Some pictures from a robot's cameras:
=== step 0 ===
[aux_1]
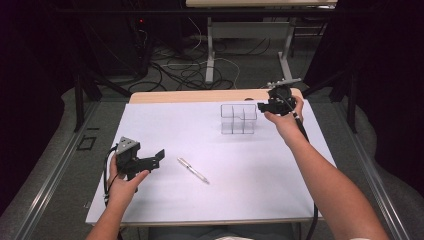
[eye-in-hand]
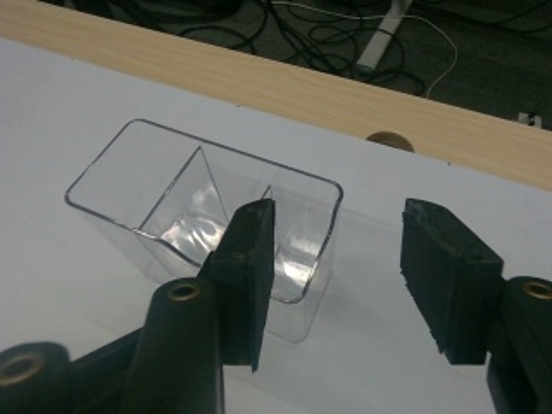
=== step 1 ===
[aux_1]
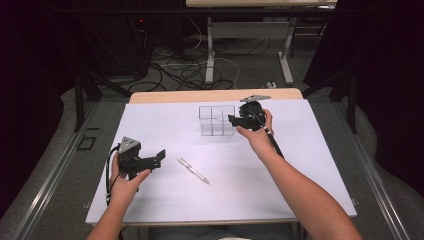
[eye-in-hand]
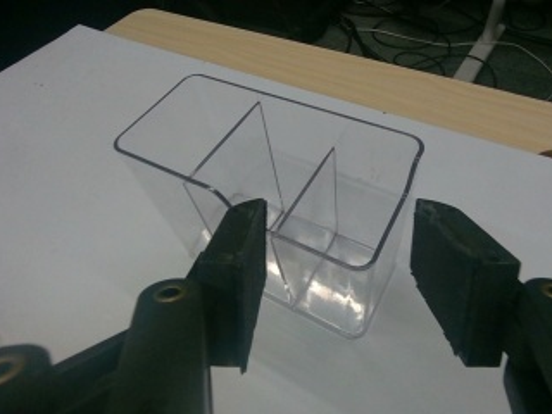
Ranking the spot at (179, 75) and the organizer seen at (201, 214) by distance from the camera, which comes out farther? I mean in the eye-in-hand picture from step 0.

Comparing the spot at (179, 75) with the organizer seen at (201, 214), the object at greater depth is the spot at (179, 75).

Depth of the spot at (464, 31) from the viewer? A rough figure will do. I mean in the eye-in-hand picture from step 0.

The estimated depth of the spot at (464, 31) from the camera is 139cm.

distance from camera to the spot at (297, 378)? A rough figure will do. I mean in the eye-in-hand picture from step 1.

The camera sees the spot at (297, 378) at a depth of 20cm.

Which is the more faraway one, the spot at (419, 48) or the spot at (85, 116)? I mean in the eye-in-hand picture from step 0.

Of the spot at (419, 48) and the spot at (85, 116), the one farther from the camera is the spot at (419, 48).

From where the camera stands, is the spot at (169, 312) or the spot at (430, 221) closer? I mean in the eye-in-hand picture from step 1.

The spot at (169, 312) and the spot at (430, 221) differ in depth, and the closer of them is the spot at (169, 312).

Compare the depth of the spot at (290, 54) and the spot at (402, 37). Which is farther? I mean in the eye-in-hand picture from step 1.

Of the spot at (290, 54) and the spot at (402, 37), the one with the larger depth is the spot at (402, 37).

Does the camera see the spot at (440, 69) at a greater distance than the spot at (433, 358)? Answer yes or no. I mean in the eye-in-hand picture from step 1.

yes

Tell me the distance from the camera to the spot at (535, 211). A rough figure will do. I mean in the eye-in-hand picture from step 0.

From the lens, the spot at (535, 211) is about 28cm away.

